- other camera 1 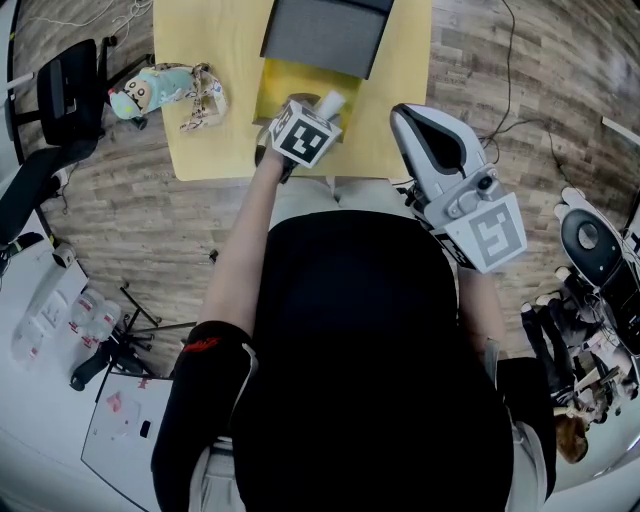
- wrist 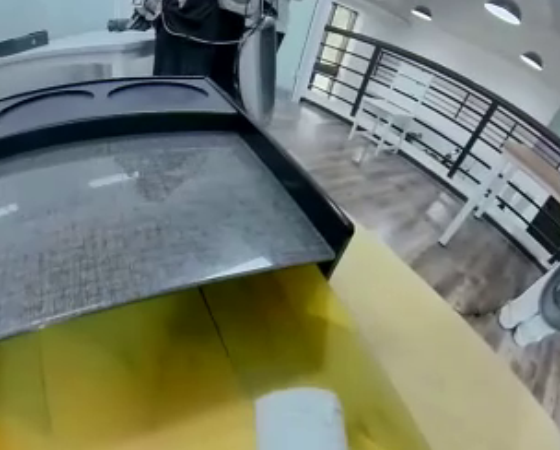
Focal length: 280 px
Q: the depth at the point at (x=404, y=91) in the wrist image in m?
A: 2.54 m or so.
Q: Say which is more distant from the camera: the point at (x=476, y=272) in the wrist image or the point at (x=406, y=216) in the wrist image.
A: The more distant is the point at (x=406, y=216) in the wrist image.
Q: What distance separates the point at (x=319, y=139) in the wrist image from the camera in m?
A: The depth is 2.53 m.
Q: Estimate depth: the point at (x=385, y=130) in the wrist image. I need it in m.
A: Roughly 2.54 m from the viewpoint.
